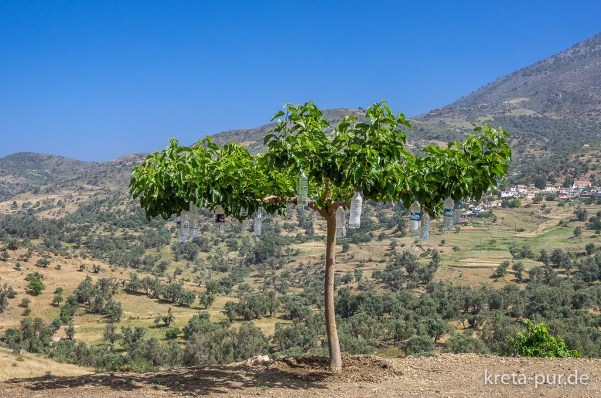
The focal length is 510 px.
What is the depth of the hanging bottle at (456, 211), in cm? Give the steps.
Edges: (457, 201), (456, 224)
Actual size ≈ 32.3 cm
Apparent size = √((457 - 456)² + (224 - 201)²) = 23 px
Depth = focal length · actual size / apparent size = 510 · 32.3 / 23 = 716.2 cm
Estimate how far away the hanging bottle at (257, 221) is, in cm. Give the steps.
Edges: (259, 207), (257, 235)
Actual size ≈ 41.8 cm
Apparent size = √((259 - 257)² + (235 - 207)²) = 28 px
Depth = focal length · actual size / apparent size = 510 · 41.8 / 28 = 761.4 cm
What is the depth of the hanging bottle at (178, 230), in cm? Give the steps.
Edges: (178, 216), (179, 242)
Actual size ≈ 37.1 cm
Apparent size = √((179 - 178)² + (242 - 216)²) = 26 px
Depth = focal length · actual size / apparent size = 510 · 37.1 / 26 = 727.7 cm
